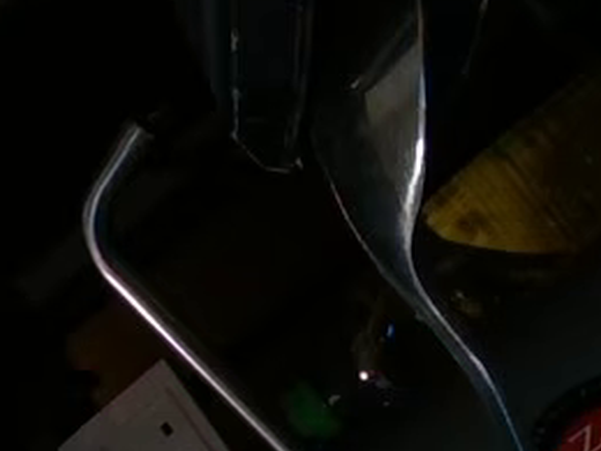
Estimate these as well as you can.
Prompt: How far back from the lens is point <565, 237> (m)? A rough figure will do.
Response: 0.39 m

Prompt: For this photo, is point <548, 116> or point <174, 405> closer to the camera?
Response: point <548, 116>

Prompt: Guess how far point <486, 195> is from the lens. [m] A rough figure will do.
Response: 0.40 m

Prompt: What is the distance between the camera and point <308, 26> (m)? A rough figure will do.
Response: 0.07 m

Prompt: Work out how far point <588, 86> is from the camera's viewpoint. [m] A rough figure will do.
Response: 0.38 m

